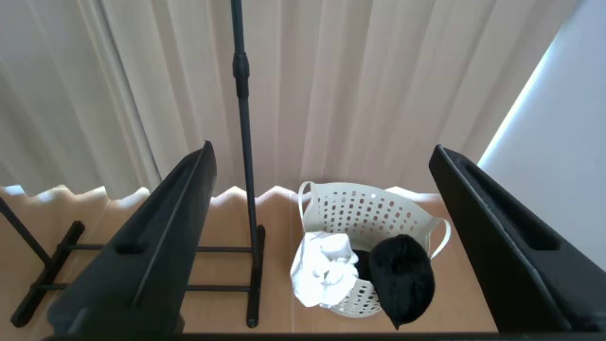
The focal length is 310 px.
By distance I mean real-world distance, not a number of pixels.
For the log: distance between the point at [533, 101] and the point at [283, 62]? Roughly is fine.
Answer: They're about 91 cm apart.
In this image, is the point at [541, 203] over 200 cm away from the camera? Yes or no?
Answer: no
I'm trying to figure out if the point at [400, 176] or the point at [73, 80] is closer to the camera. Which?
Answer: Closer: the point at [73, 80]
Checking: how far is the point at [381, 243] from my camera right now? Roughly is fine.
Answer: About 89 cm from the camera.
